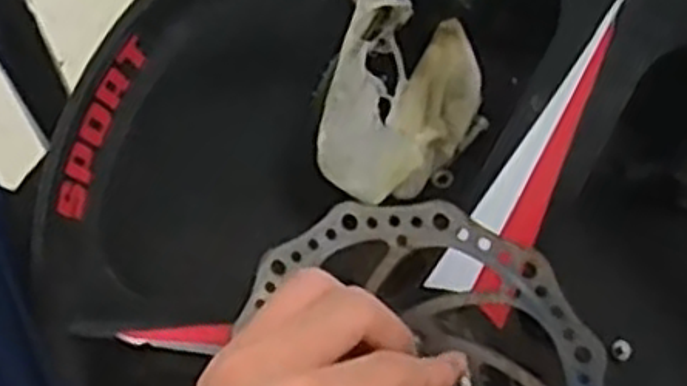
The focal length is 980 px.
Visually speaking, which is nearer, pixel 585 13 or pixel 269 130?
pixel 585 13

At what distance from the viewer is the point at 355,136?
0.465 m

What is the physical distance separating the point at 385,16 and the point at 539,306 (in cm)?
17.0

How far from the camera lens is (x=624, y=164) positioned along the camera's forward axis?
488 millimetres

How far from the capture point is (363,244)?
38.4 cm

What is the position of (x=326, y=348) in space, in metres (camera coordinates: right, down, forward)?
(-0.006, 0.051, 0.327)

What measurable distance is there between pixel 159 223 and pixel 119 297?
0.043m

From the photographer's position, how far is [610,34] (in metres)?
0.381

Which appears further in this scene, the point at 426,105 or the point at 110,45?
the point at 426,105

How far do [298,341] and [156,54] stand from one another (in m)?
0.193

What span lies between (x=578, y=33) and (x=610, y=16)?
0.015 meters

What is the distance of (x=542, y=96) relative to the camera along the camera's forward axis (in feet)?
1.311

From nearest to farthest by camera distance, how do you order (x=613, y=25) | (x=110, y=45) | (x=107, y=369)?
(x=613, y=25) → (x=110, y=45) → (x=107, y=369)

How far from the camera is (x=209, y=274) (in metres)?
0.501

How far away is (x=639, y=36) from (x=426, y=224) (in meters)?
0.112

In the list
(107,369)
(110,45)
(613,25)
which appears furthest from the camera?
(107,369)

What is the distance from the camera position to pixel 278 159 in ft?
1.674

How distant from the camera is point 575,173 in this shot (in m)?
0.400

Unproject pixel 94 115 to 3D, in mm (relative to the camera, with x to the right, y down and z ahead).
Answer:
(-118, -37, 469)

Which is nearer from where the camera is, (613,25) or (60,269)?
(613,25)

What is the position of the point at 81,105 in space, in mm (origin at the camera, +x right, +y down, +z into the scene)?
(-124, -41, 466)

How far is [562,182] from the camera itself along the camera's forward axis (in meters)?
0.403

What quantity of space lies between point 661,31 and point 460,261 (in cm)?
12.9
